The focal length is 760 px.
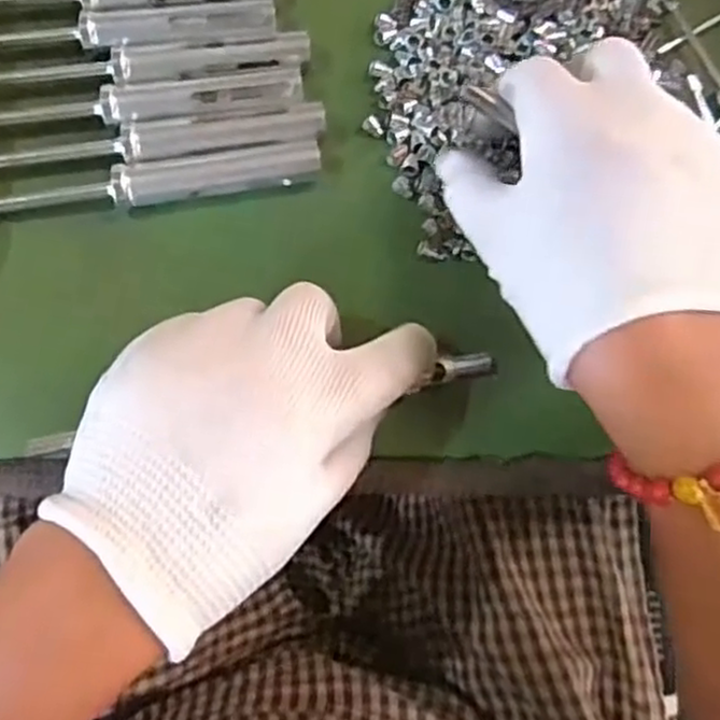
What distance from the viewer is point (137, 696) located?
0.43m

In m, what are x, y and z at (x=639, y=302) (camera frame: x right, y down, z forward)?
(0.087, -0.019, 0.245)

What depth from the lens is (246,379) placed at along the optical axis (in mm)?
246

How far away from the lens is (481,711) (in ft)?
1.39

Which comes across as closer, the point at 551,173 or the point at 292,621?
the point at 551,173

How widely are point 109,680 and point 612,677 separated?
278mm

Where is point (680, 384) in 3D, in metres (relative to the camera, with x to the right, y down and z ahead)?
(0.100, 0.006, 0.253)

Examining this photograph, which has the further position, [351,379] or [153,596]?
[351,379]

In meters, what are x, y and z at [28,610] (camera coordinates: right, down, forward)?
(-0.101, 0.074, 0.242)

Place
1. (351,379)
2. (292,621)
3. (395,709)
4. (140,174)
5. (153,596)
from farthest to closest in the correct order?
1. (292,621)
2. (395,709)
3. (140,174)
4. (351,379)
5. (153,596)

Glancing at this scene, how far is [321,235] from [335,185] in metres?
0.02

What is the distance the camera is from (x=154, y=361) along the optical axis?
25.8cm

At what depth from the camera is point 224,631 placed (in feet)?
1.53

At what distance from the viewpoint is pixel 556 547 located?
431mm

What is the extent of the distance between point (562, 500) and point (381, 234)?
0.609 feet

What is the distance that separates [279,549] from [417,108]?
193 millimetres

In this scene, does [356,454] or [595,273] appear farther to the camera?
[356,454]

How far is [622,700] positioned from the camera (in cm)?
42.6

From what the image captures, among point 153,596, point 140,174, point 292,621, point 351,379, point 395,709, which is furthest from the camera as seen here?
point 292,621

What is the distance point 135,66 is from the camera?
0.31 meters

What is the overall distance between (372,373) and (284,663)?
0.696 ft

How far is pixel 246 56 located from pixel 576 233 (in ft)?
0.55

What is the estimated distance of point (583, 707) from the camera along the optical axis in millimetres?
404
